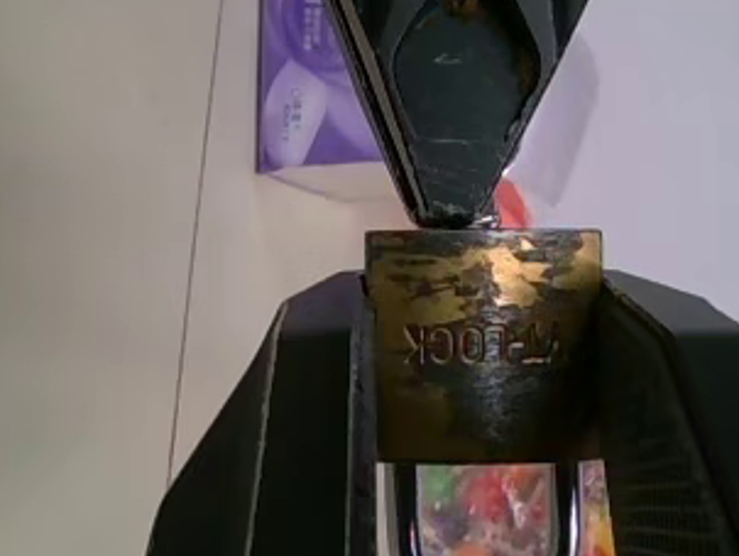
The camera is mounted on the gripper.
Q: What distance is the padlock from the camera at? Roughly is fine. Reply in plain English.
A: The estimated depth of the padlock from the camera is 10 centimeters.
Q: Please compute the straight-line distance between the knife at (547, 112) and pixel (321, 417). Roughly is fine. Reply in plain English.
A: I don't see a knife.
